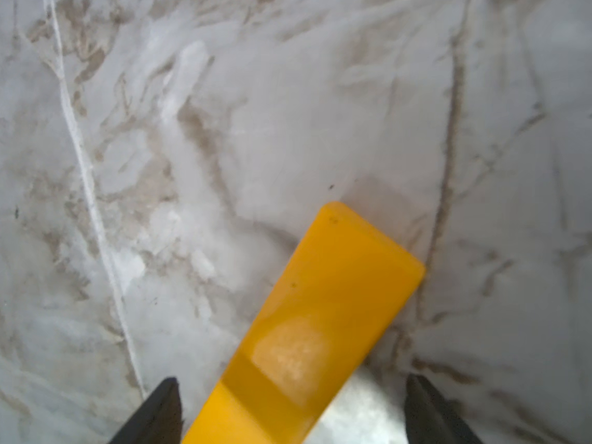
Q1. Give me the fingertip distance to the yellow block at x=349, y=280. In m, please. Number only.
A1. 0.036

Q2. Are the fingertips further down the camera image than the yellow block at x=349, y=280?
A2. yes

